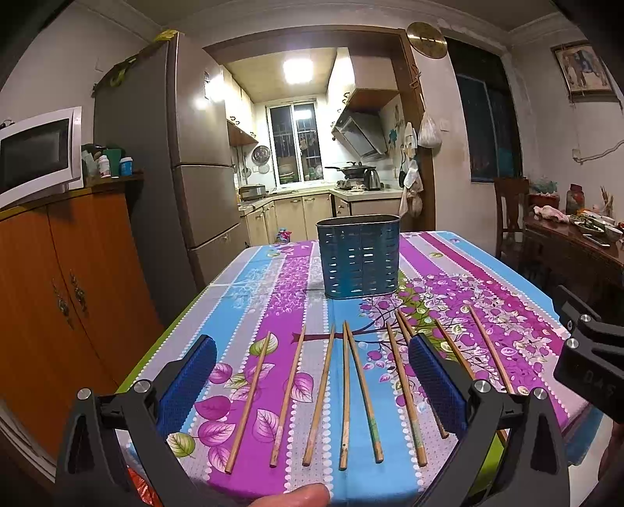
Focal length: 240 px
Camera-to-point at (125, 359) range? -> 65 centimeters
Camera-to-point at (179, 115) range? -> 73 centimeters
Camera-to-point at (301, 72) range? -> 218 centimeters
